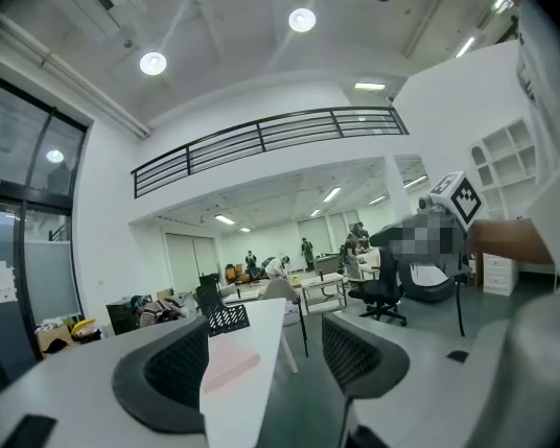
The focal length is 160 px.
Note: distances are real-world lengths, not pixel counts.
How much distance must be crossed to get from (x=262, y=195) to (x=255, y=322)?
355.2 cm

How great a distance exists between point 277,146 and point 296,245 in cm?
404.3

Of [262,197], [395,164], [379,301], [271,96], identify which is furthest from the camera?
[262,197]

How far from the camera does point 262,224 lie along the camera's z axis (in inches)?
237.49

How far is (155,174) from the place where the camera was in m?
2.86

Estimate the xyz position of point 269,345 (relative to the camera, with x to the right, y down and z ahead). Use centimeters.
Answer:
(-4.1, 55.0, 59.6)

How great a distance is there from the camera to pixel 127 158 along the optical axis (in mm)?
2732

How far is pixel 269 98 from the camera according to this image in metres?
3.15

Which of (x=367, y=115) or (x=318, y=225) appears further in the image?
(x=318, y=225)

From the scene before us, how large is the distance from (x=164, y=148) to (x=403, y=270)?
5352 millimetres

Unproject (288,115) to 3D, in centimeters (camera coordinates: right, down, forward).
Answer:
(20.9, -222.0, 293.0)

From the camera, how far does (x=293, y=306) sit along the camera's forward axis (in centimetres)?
165.8

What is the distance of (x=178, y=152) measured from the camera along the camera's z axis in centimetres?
292.9

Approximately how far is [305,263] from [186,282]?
4329mm

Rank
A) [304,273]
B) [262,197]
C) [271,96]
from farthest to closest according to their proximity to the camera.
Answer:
[304,273], [262,197], [271,96]

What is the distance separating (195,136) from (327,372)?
4485 mm

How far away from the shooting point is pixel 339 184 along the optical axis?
4450mm

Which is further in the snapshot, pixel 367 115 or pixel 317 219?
pixel 317 219

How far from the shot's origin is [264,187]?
3.64m

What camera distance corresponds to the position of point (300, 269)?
599.0 cm

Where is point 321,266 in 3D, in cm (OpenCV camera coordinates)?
(143.2, 145.5, 523.0)

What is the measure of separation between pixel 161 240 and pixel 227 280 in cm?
318.9
